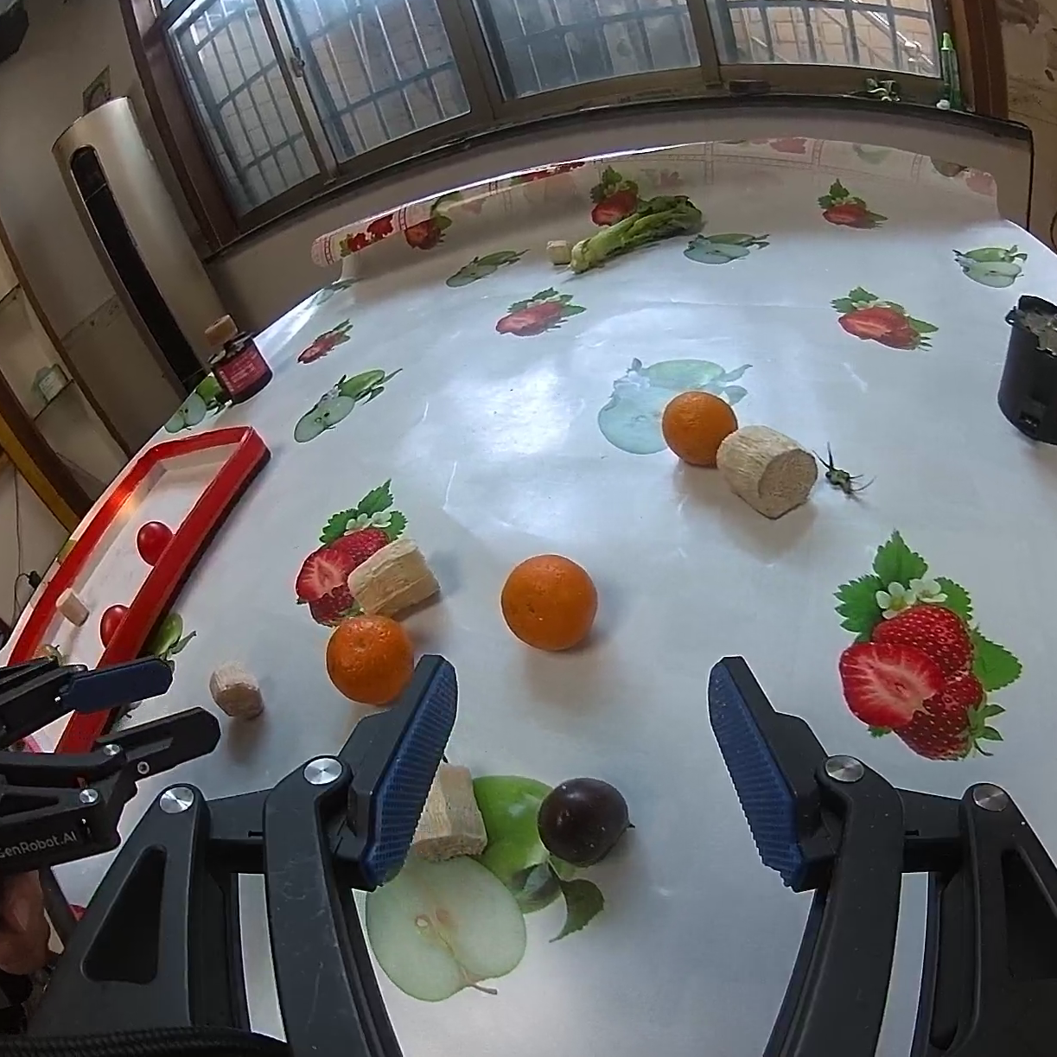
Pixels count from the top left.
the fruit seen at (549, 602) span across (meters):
0.035
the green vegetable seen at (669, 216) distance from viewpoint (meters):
0.465
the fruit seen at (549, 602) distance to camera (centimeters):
18.6
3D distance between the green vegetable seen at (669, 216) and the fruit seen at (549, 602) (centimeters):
45.2
